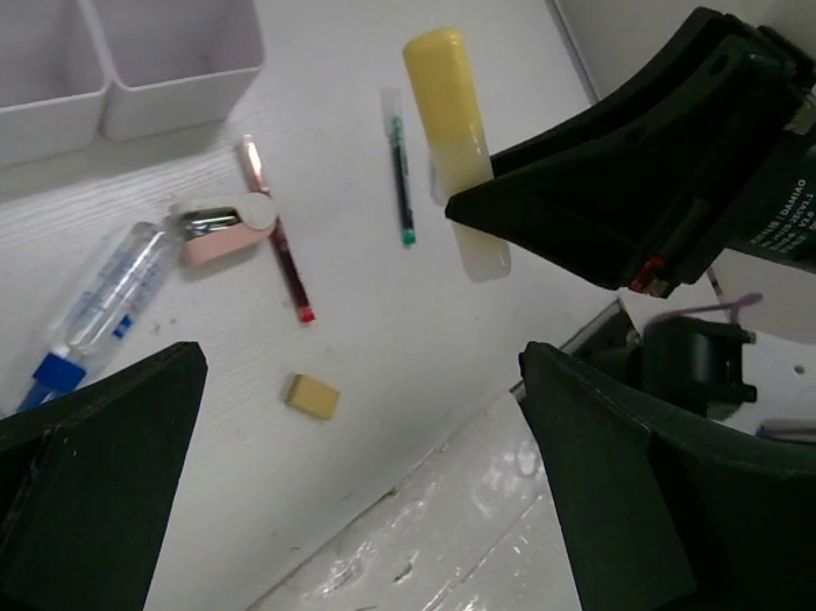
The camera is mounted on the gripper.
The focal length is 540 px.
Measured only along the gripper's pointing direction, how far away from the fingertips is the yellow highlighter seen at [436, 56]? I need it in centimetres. 12 centimetres
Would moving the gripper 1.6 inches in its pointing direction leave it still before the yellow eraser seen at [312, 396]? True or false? True
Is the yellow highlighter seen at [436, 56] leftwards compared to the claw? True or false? False
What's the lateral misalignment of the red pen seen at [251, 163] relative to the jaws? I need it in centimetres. Left: 9 centimetres
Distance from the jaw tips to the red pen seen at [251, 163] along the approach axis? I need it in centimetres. 24 centimetres
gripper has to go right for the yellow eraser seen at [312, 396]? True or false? False
